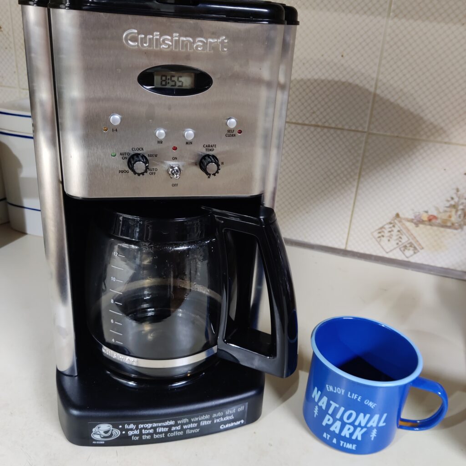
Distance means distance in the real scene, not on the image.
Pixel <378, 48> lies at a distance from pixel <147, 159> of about 429 mm.
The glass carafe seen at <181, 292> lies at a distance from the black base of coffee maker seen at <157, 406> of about 102 mm.
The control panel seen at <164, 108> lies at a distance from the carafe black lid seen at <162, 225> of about 107 mm.
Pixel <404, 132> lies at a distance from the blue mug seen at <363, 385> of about 413 mm.
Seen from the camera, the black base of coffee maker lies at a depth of 679 mm.
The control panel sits 598 mm from the camera.
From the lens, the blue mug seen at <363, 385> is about 642 mm away.
